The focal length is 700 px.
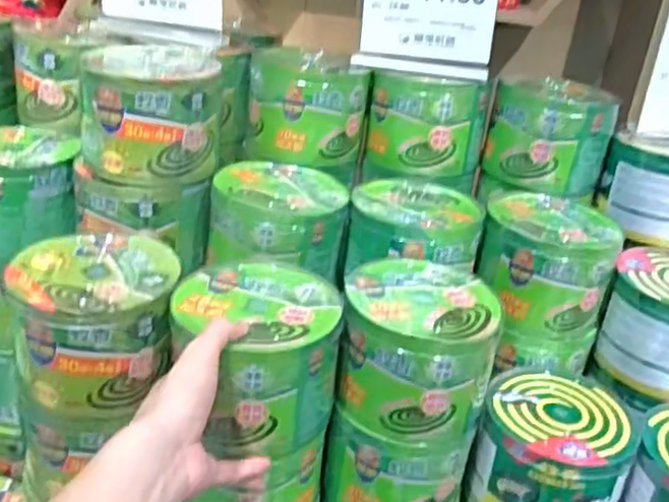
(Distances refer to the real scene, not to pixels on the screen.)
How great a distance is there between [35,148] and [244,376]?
1.273ft

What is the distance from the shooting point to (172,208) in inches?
26.73

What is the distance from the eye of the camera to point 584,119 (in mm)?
735

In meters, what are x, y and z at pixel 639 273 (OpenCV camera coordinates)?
(0.314, 0.024, 0.717)

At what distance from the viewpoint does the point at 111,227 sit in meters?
0.68

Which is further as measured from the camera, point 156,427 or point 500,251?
point 500,251

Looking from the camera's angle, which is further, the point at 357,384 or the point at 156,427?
the point at 357,384

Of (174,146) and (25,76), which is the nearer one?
(174,146)

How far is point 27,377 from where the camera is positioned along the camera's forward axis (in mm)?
563

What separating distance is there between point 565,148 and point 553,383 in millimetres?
251

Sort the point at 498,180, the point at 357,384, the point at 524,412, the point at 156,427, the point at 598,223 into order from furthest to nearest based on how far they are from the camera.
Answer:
the point at 498,180 → the point at 598,223 → the point at 524,412 → the point at 357,384 → the point at 156,427

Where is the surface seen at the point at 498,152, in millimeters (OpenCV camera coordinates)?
(186, -111, 790)

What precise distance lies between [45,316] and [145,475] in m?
0.18

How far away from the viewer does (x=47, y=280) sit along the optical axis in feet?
1.80

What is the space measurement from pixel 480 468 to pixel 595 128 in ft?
1.23

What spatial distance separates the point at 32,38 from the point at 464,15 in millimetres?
465

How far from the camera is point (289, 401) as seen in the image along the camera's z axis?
0.53 m

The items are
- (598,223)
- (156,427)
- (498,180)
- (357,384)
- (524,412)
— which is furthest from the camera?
(498,180)

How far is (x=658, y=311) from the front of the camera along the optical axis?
2.274 feet

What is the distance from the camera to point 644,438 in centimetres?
64.1

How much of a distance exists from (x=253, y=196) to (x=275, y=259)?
0.07m

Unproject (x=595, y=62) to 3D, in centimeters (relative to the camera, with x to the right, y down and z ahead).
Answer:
(41.9, -30.3, 111.9)

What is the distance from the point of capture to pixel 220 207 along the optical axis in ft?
2.23
